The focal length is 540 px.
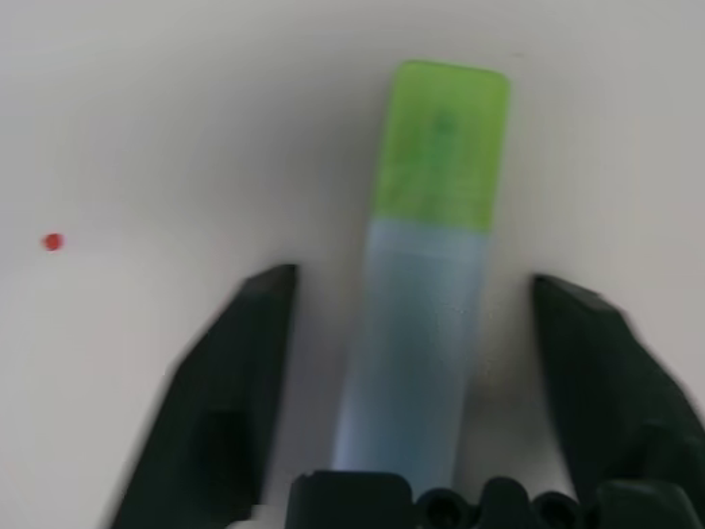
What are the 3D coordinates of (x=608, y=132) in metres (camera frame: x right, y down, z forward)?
(0.058, -0.030, 0.119)

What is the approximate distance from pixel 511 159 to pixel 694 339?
0.057 metres

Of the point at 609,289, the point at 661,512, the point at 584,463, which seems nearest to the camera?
the point at 661,512

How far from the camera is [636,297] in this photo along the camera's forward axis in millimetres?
115

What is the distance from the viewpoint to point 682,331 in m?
0.114

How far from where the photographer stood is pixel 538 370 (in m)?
0.119

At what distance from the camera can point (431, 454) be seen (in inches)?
4.05

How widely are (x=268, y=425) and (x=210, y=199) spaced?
0.194 ft

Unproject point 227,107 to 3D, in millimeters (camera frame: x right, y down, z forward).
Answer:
(-29, -37, 127)

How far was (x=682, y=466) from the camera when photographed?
69 millimetres

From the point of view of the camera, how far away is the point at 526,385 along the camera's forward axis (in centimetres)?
11.9

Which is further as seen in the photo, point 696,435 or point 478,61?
point 478,61

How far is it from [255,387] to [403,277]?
4.0 centimetres

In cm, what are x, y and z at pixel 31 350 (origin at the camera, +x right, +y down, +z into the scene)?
(-7.6, 2.0, 13.0)

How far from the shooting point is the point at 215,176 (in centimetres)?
12.6

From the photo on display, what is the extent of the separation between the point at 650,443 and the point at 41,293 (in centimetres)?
13.1

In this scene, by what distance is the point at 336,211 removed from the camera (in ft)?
0.406

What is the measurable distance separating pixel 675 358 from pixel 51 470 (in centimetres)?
14.4

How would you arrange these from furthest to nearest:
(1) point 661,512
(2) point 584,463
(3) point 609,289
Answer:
(3) point 609,289
(2) point 584,463
(1) point 661,512

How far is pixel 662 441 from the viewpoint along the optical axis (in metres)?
0.072

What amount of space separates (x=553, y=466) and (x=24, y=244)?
13.4 centimetres

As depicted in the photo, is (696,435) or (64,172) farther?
(64,172)

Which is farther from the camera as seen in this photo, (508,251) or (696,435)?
(508,251)
